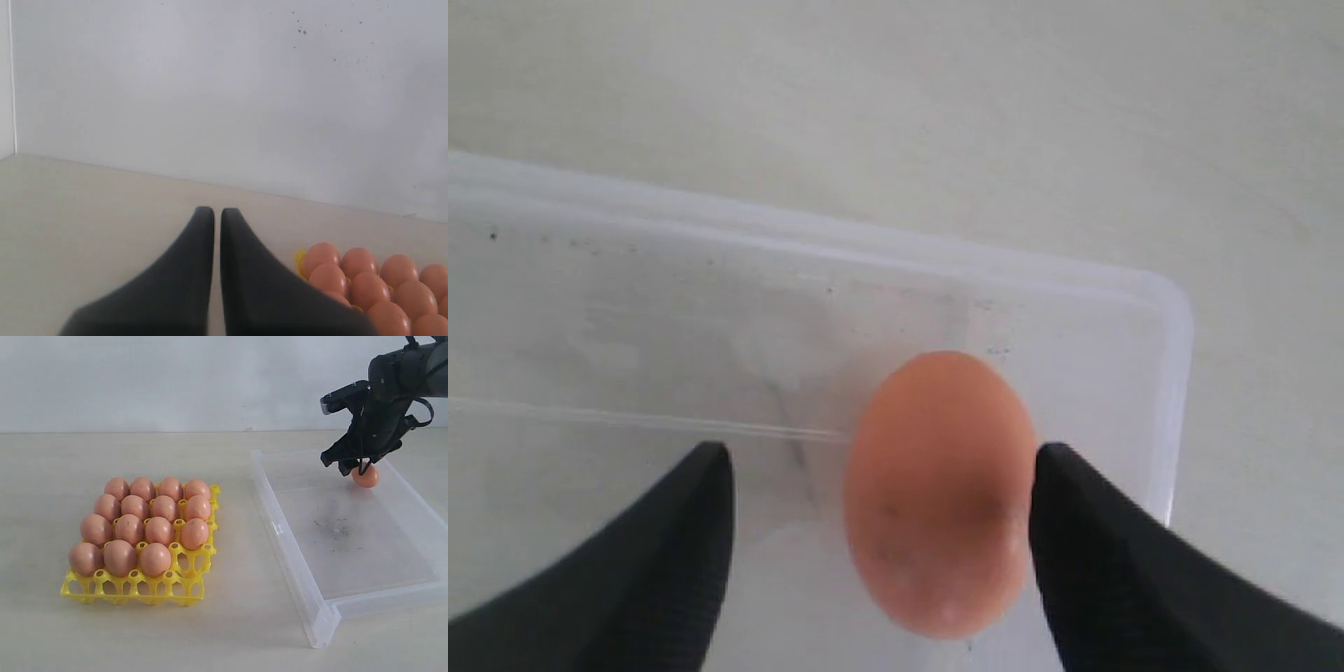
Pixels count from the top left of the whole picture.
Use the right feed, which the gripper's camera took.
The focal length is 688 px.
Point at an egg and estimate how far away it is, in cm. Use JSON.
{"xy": [940, 490], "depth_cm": 13.0}
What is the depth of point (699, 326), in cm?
16.1
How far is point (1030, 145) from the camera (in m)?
0.184
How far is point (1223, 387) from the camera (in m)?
0.198
